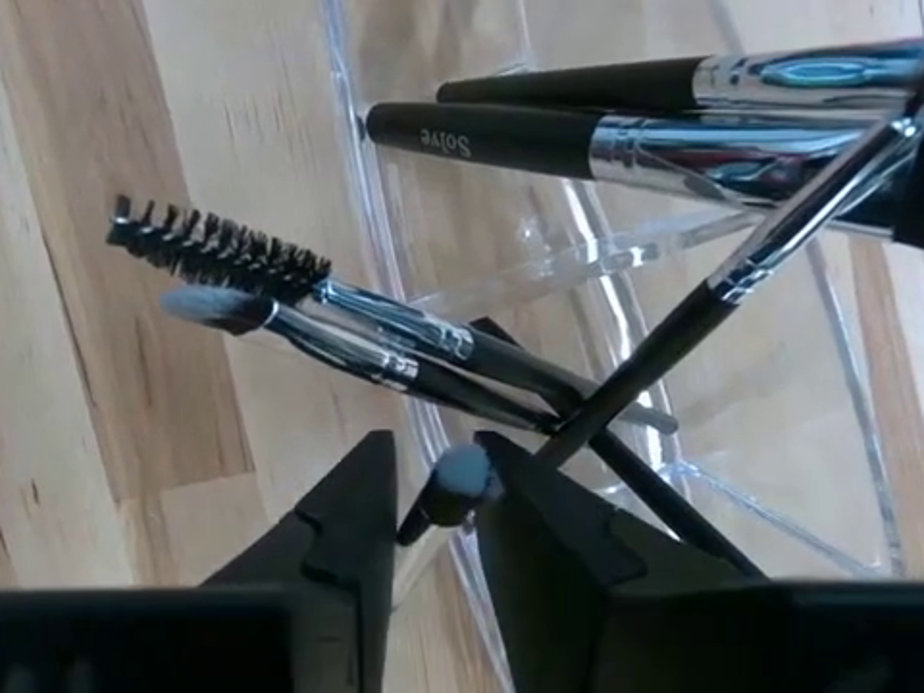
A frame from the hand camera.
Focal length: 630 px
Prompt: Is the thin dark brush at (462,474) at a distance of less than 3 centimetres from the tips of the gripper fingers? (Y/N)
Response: Y.

